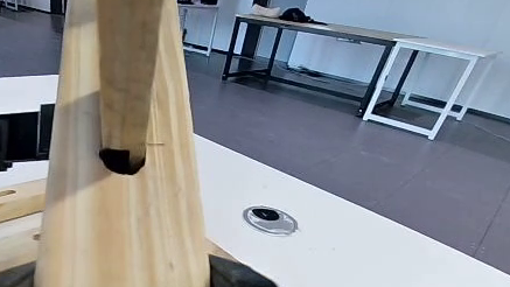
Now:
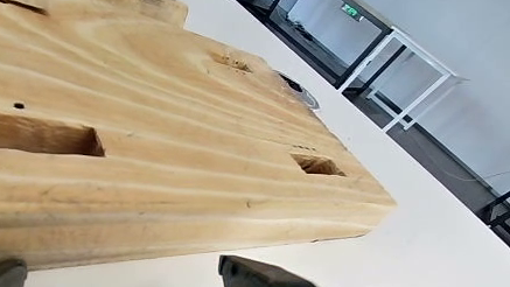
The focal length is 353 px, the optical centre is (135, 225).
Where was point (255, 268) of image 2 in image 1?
on the gripper
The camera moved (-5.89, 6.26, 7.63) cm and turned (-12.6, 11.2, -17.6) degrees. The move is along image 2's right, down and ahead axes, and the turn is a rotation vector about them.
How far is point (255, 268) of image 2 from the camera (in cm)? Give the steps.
In image 1: it moves with the camera, so can't triangulate
Depth ≈ 8.3 cm
